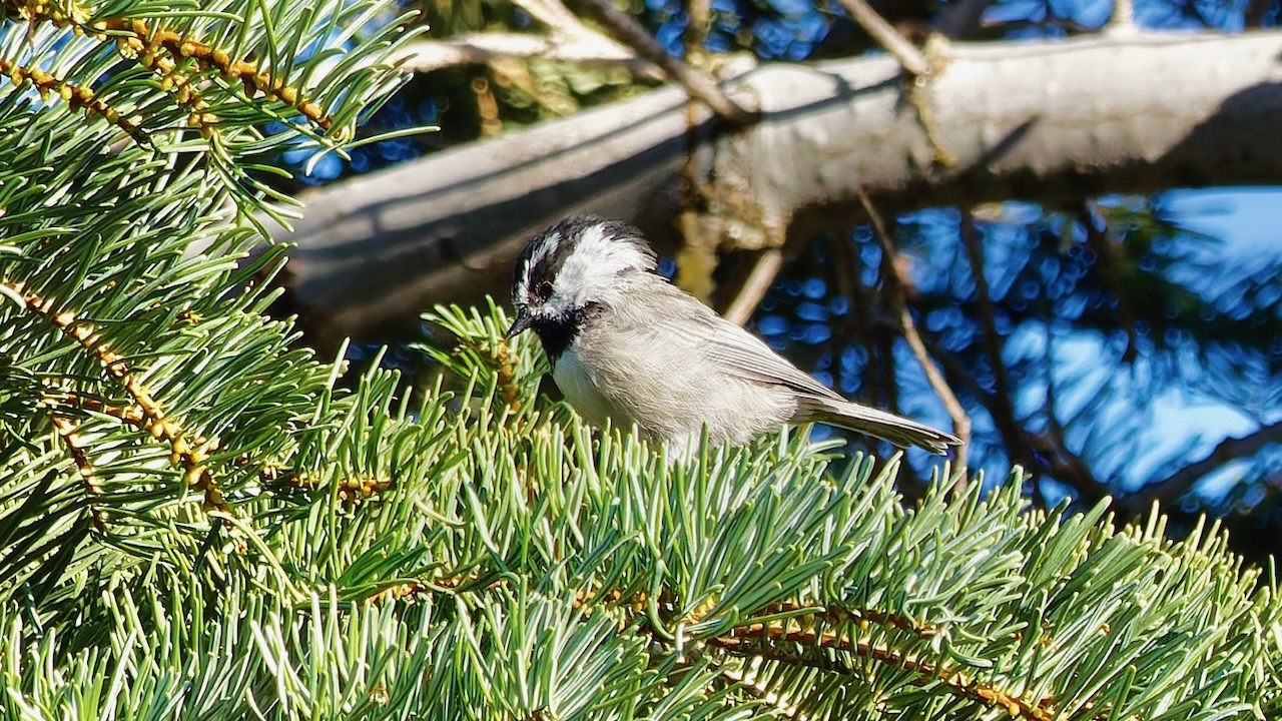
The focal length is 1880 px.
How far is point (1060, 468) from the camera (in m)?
0.52
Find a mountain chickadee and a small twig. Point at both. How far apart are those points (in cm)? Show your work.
Mountain chickadee: at (668, 350), depth ~ 49.4 cm
Small twig: at (915, 340), depth ~ 49.1 cm
Offset in the image plane ~ 6.5 cm
Depth offset = 49.4 - 49.1 = 0.3 cm
Total distance = sqrt(offset in the image plane**2 + depth offset**2) = sqrt(6.5**2 + 0.3**2) = 6.5 cm
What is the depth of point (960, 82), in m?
0.51
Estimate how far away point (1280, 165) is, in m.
0.49
